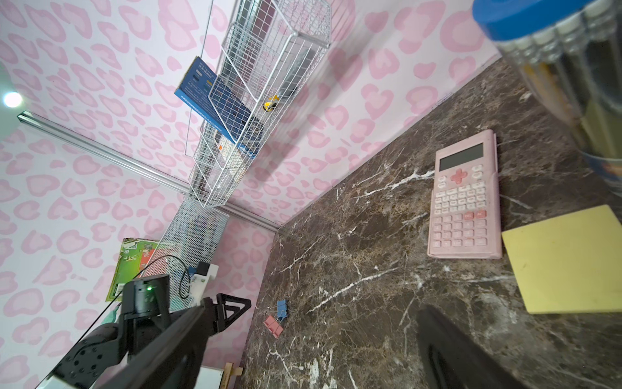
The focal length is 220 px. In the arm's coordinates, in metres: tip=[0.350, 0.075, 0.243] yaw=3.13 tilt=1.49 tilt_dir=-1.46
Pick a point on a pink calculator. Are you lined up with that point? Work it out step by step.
Pink calculator: at (465, 215)
Going straight down, the gripper lands: below the picture
Offset right in the picture ≈ 0.041 m
Offset up in the picture ≈ 0.161 m
Picture right, in the arm's axes = (cos(yaw), sin(yaw)) = (cos(3.13), sin(3.13)) = (-1.000, 0.012)
Picture up, in the arm's axes = (-sin(yaw), cos(yaw)) = (-0.012, -1.000)
Move = offset right × picture right + offset up × picture up = 0.041 × (-1.000, 0.012) + 0.161 × (-0.012, -1.000) = (-0.043, -0.161) m
Target = tip + move = (0.350, 0.075) + (-0.043, -0.161) = (0.307, -0.086) m
Distance to move = √((-0.043)² + (-0.161)²) = 0.167 m
Lined up (within 0.02 m)? 0.167 ≥ 0.02, so no
